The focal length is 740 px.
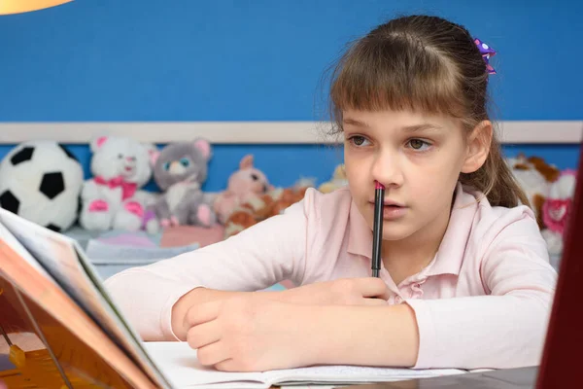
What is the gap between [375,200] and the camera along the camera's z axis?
902 mm

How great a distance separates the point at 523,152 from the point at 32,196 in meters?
1.71

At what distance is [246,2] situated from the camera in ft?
8.79

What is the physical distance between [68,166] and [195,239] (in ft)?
1.74

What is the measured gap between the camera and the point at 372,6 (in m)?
2.68

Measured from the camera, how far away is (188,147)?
8.55 ft

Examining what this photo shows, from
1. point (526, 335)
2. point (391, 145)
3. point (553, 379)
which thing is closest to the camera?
point (553, 379)

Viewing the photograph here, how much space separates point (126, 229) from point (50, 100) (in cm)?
59

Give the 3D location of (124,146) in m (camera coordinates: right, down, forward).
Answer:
(-0.58, -0.17, 2.59)

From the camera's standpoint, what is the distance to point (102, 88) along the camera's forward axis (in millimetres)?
2715

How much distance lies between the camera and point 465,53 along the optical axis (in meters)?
1.03

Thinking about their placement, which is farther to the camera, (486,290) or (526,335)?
(486,290)

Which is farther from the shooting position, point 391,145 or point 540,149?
point 540,149

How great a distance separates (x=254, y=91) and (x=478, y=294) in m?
1.81

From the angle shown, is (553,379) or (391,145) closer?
(553,379)

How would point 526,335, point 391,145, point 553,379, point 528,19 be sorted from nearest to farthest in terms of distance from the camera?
point 553,379 → point 526,335 → point 391,145 → point 528,19

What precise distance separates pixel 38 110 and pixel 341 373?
2.35m

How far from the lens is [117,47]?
2.70m

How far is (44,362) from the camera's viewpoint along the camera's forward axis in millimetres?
688

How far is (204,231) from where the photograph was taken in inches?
96.3

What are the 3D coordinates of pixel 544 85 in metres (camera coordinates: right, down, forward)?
(0.92, -0.40, 2.68)

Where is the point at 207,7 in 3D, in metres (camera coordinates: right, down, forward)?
(-0.31, -0.68, 2.69)

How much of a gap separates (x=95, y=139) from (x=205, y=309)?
2035 millimetres
